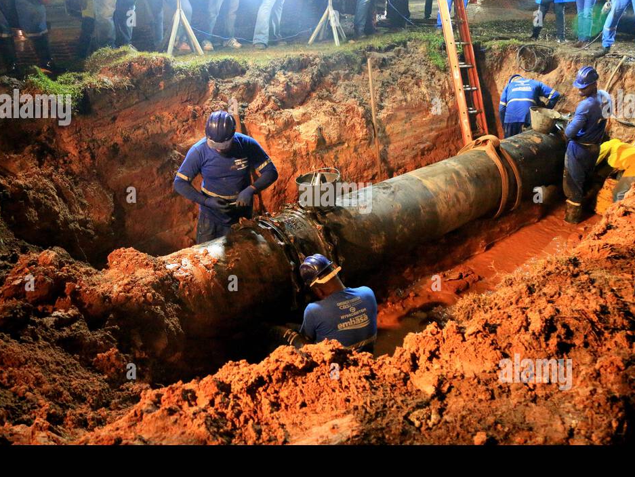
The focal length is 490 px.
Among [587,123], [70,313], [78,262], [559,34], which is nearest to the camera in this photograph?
[70,313]

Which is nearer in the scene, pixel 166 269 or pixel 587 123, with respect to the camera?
pixel 166 269

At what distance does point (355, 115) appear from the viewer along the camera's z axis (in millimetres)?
7353

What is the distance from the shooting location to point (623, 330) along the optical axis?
8.96 feet

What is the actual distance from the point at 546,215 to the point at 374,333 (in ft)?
15.0

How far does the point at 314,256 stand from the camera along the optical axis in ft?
12.5

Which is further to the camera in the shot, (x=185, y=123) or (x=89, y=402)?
(x=185, y=123)

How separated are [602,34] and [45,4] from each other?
10.4m

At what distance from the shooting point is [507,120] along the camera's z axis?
7.48 m

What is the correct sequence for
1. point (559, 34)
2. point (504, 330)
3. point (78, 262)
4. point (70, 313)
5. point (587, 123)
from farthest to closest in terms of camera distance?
point (559, 34) > point (587, 123) > point (78, 262) > point (70, 313) > point (504, 330)

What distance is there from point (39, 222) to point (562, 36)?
9539 millimetres

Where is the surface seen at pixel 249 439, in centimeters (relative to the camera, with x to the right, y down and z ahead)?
(-30, 90, 223)

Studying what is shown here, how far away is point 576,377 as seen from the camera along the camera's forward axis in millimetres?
2390

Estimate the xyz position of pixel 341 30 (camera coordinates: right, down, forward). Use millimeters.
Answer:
(443, -3832, 8937)

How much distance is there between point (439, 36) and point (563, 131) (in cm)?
326

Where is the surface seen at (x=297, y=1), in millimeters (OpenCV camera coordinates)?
(-405, -4783, 9800)

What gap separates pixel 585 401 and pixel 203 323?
2718 millimetres

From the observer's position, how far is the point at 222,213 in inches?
199

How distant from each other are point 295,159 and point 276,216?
7.96 feet

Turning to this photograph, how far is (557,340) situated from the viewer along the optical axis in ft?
8.75

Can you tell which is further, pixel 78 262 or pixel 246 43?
pixel 246 43

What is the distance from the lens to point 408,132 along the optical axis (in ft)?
25.6

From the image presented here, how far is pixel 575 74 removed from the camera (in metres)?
8.23
